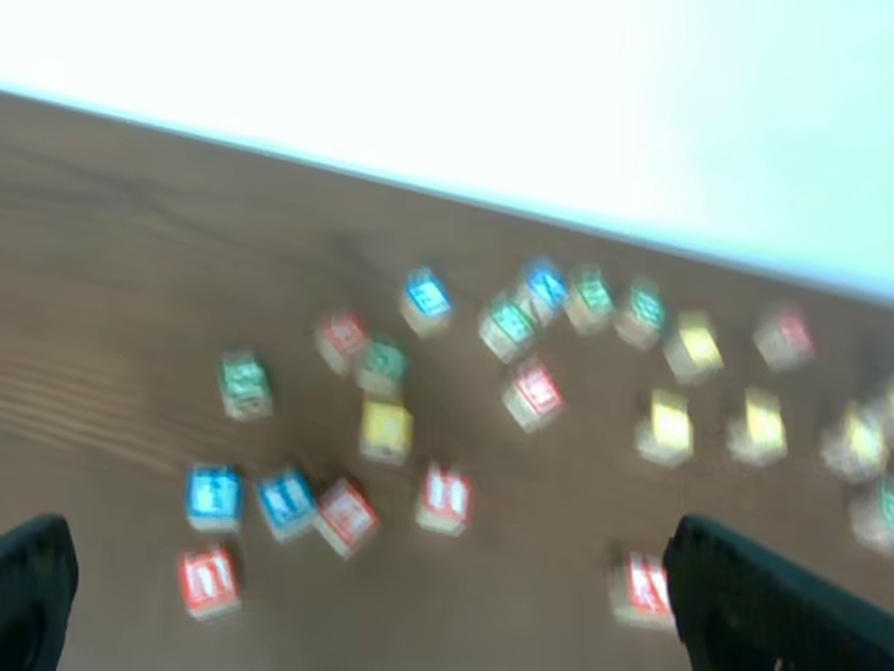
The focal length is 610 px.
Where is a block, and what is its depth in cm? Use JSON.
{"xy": [215, 481], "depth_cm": 40.6}
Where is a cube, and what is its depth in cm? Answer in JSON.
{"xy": [205, 567], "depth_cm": 37.7}
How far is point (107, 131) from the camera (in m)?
0.615
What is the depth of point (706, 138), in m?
0.538
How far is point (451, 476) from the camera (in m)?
0.433
